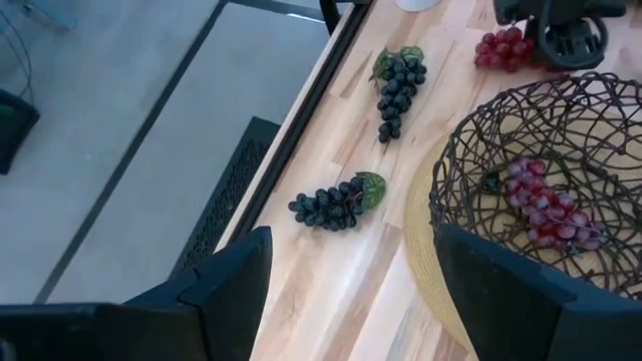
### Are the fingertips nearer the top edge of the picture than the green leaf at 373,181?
No.

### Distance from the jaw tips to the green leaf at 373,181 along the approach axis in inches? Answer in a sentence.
Along where the gripper points, the separation between its tips and the green leaf at 373,181 is 13.7 inches.

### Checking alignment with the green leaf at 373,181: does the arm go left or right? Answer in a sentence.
Relative to the end effector, the green leaf at 373,181 falls on the right.

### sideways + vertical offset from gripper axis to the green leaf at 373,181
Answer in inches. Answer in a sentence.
Aligning the claw with the green leaf at 373,181 in gripper coordinates takes 2.4 inches to the right and 4.0 inches down.

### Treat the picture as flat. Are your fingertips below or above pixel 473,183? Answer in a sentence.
In the picture, the fingertips are below pixel 473,183.

